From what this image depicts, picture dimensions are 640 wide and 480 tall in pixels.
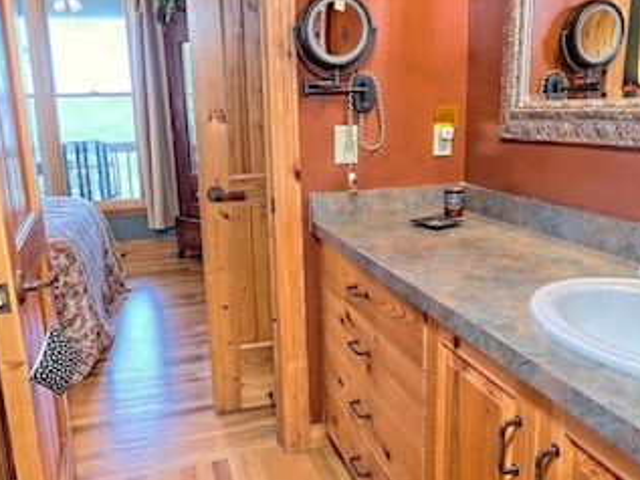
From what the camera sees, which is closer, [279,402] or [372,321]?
[372,321]

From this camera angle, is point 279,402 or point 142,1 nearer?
point 279,402

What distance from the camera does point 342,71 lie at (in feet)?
6.67

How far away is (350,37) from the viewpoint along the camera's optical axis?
6.55 ft

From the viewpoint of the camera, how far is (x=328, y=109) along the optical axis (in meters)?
2.07

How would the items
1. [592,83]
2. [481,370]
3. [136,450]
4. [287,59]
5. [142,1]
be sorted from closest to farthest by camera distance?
[481,370] < [592,83] < [287,59] < [136,450] < [142,1]

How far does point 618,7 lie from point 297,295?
1344 millimetres

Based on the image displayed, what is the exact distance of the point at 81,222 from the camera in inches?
137

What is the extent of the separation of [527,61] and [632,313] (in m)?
0.93

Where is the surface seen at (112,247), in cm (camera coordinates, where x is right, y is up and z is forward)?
(-145, -5, 413)

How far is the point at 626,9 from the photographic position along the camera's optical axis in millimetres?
1492

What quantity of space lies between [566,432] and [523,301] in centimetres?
34

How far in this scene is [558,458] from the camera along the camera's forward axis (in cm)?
96

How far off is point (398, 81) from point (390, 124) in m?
0.15

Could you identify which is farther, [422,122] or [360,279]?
[422,122]

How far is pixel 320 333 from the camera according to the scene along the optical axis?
2237 millimetres

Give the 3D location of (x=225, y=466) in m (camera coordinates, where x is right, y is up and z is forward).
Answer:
(-0.35, -0.84, 2.21)

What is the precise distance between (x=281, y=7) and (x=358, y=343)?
1.12 meters

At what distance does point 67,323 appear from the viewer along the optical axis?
3.04m

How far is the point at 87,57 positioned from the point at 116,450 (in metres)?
3.81

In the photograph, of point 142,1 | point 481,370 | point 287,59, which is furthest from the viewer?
point 142,1

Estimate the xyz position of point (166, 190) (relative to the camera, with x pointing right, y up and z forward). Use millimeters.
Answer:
(-1336, 433, 5152)

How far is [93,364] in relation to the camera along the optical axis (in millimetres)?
3054
